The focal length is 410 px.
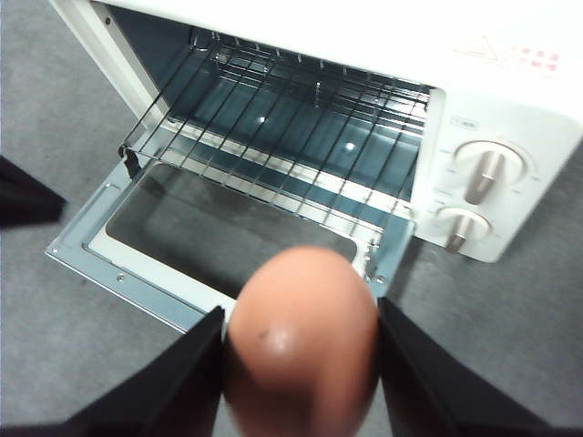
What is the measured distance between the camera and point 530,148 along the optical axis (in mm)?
206

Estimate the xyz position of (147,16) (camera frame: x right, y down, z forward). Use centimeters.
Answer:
(-13.1, -17.3, 35.7)

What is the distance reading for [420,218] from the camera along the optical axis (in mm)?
320

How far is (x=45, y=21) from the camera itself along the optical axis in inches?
24.50

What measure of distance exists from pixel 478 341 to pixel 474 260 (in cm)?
6.9

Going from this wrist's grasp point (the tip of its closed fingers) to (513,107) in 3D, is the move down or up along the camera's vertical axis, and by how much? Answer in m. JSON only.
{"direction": "up", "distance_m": 0.080}

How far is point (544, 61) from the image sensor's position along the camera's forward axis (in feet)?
0.631

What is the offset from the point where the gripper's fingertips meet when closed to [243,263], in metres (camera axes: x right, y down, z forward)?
(-0.053, 0.015, 0.268)

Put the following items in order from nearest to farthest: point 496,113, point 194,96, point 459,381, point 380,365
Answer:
point 459,381 → point 380,365 → point 496,113 → point 194,96

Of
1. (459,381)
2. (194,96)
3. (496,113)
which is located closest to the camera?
(459,381)

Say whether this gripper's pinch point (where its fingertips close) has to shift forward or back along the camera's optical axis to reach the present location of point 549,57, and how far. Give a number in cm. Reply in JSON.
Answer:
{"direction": "forward", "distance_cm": 7.0}

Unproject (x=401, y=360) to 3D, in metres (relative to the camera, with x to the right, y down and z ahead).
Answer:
(0.022, 0.031, 0.089)

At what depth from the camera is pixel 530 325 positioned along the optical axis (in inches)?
12.96

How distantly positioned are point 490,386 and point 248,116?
40.3 centimetres

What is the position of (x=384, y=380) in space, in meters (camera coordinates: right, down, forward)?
(0.021, 0.041, 0.103)

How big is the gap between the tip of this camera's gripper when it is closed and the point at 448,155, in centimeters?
15.8

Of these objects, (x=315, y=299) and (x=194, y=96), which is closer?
(x=315, y=299)

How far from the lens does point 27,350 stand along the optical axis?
1.250ft

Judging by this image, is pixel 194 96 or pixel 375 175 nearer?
pixel 375 175

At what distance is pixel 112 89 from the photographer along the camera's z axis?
1.736ft

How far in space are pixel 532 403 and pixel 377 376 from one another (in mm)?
272

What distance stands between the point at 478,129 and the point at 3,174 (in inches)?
8.48

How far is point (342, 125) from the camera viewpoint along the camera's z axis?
0.429m

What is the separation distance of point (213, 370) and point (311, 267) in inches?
1.35

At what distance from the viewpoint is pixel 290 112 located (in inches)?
17.29

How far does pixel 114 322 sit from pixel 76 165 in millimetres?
206

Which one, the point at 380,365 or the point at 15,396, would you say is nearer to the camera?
the point at 380,365
